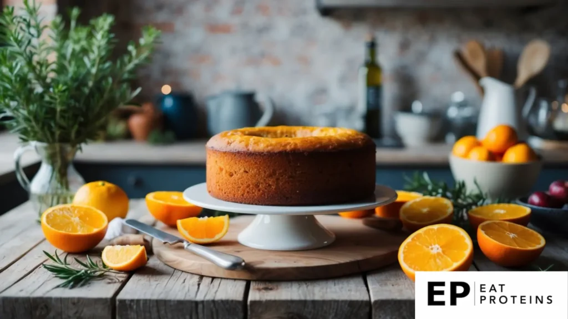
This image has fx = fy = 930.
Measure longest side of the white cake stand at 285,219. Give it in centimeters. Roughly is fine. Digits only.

28

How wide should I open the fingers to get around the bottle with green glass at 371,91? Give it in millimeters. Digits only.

59

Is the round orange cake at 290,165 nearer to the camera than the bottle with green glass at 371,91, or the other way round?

round orange cake

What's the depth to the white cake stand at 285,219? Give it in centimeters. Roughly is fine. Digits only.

128

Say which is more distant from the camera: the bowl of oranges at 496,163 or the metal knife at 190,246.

bowl of oranges

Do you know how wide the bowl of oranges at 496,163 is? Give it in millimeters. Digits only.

148

